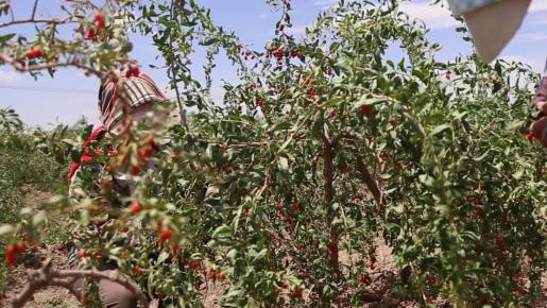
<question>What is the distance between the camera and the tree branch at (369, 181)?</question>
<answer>Approximately 3257mm</answer>
